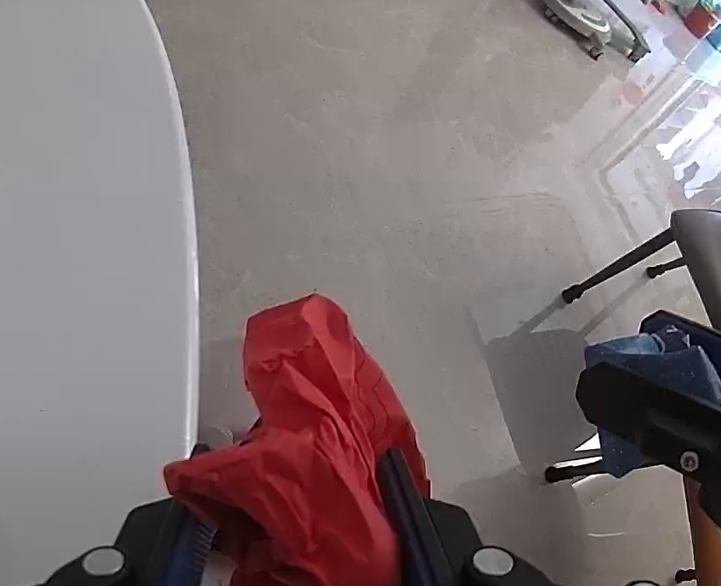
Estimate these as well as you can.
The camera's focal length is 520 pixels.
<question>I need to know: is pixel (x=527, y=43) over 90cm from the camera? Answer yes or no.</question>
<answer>yes</answer>
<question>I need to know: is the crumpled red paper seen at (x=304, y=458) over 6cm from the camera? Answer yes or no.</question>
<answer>yes</answer>
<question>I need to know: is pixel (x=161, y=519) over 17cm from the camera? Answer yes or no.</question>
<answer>no</answer>
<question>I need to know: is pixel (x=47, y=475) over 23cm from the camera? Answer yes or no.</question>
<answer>no</answer>
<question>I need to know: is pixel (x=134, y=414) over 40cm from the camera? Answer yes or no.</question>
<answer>no</answer>
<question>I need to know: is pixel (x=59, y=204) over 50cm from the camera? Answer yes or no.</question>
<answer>no</answer>
